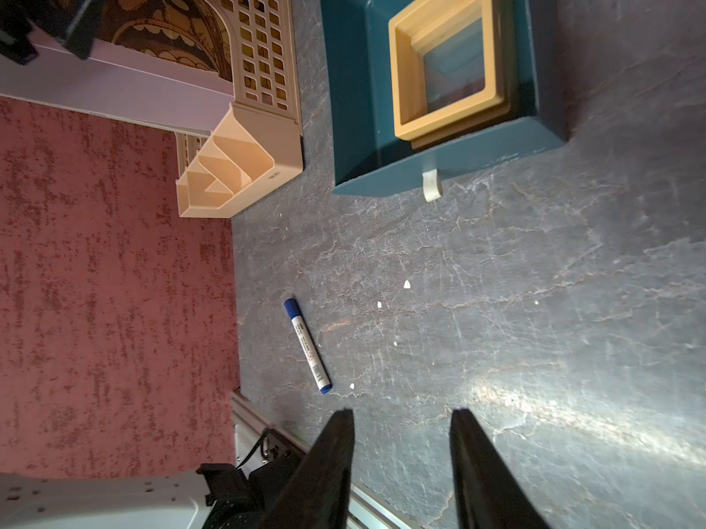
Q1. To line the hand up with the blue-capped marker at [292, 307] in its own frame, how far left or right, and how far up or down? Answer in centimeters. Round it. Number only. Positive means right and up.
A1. [-16, -18]

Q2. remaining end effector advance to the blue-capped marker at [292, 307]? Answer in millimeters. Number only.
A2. 311

